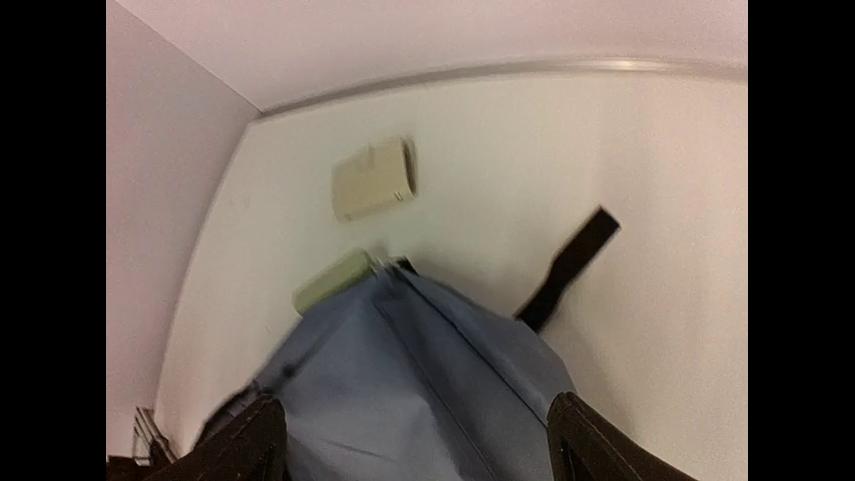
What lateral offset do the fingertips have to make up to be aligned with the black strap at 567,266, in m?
About 0.123 m right, I think.
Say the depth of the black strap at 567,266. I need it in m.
Estimated at 0.274 m.
